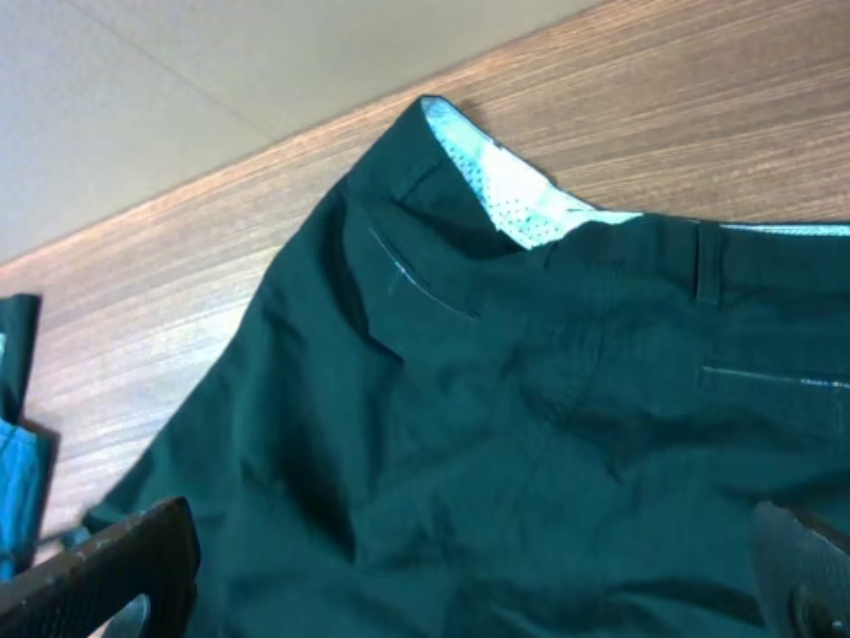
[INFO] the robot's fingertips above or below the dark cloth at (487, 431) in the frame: below
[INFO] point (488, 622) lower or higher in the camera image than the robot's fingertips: lower
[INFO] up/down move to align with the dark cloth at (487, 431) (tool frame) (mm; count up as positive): -135
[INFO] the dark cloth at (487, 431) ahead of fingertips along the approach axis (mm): 214
